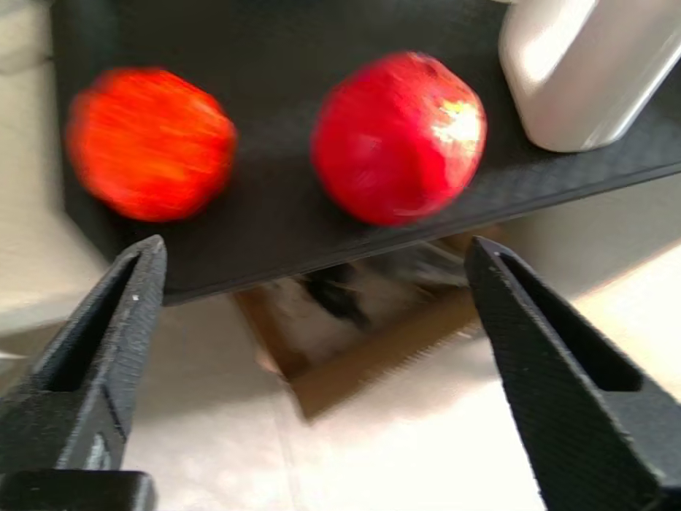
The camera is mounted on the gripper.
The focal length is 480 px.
[request] Depth check: which is nearer the camera, the dark tray at (265, 52) or the red fruit at (401, 126)?
[reply] The red fruit.
[request] What gripper opening do I need for the red fruit at (401, 126)?
[reply] About 8.2 cm.
[request] What is the Euclidean distance between the dark tray at (265, 52) and the red fruit at (401, 126)?
[reply] About 15.9 cm.
